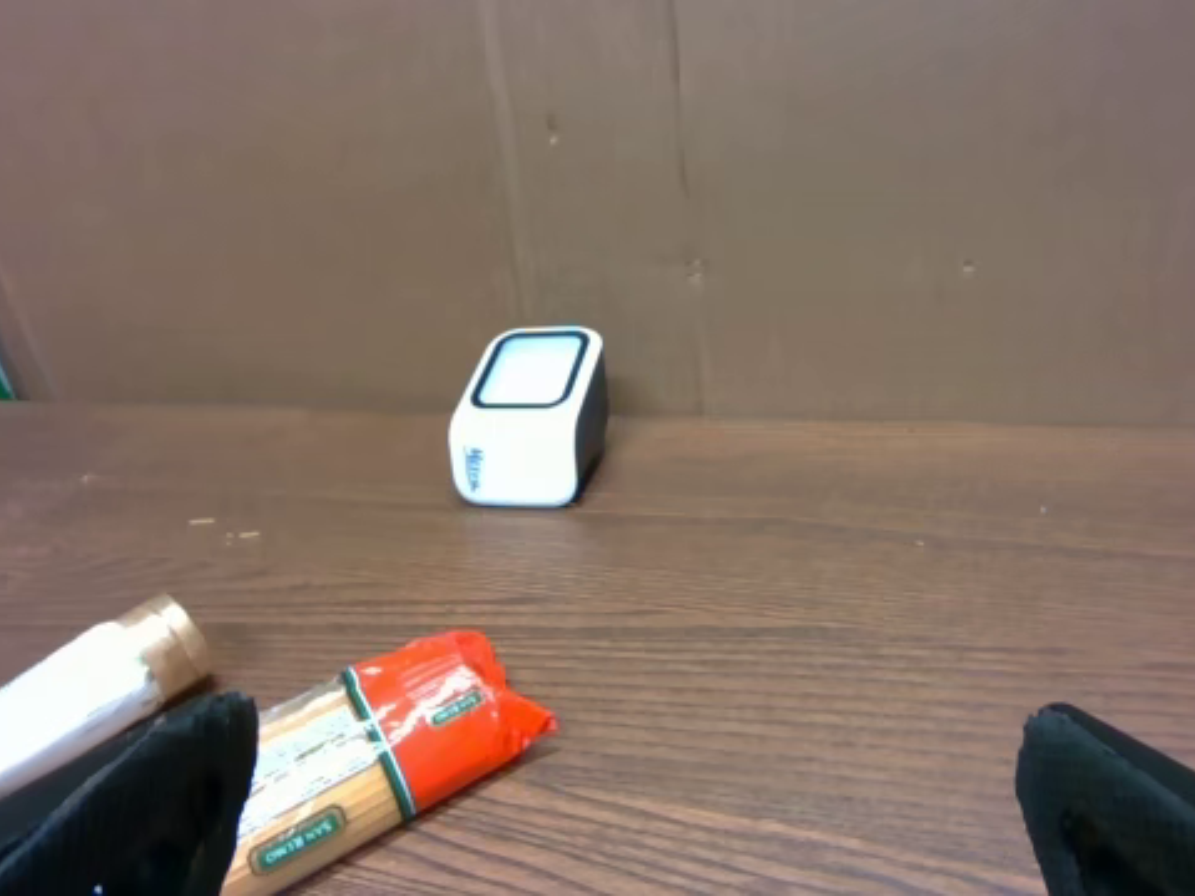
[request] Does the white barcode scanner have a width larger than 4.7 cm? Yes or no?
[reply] Yes.
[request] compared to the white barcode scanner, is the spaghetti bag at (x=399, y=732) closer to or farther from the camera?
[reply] Closer.
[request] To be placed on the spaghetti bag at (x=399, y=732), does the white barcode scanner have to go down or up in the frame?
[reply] Down.
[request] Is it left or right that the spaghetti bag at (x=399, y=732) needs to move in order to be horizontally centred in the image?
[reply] Right.
